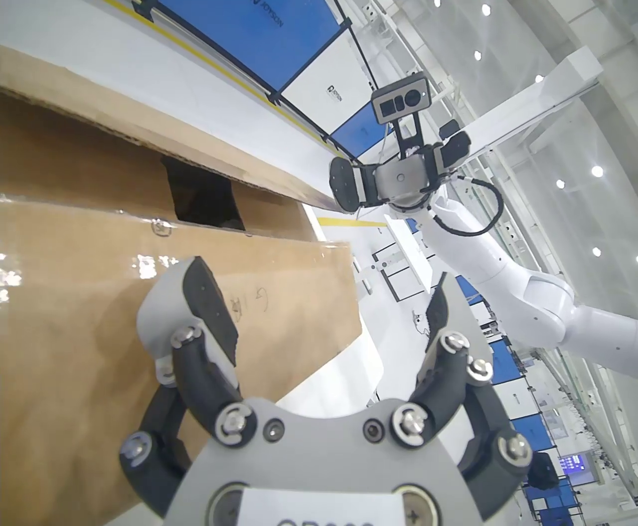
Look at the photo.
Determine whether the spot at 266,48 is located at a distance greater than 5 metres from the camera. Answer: no
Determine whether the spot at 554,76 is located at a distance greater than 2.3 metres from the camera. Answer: yes
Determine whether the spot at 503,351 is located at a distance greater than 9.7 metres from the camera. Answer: no
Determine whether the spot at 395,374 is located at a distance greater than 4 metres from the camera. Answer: no
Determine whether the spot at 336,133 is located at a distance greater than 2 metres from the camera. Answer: yes
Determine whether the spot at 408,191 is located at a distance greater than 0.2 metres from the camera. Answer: yes
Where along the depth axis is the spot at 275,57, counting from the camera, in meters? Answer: 2.17 metres
